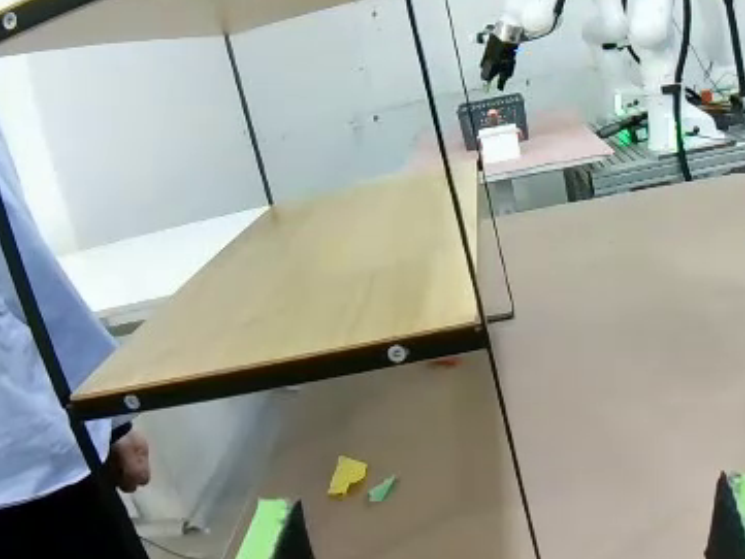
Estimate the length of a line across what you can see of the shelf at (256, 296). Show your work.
Real size ~ 19.0 cm
Endpoints: (140, 325), (463, 246)
Size in pixels = sqrt((463 - 140)**2 + (325 - 246)**2) = 333 px
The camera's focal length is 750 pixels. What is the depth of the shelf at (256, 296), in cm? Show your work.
Depth = focal length * real size / size in pixels = 750 * 19.0 / 333 = 42.8 cm
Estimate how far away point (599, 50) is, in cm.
292.5
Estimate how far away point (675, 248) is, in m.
0.81
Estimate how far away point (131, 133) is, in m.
2.23
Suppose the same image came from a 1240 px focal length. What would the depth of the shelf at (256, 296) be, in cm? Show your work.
Depth = focal length * real size / size in pixels = 1240 * 19.0 / 333 = 70.8 cm
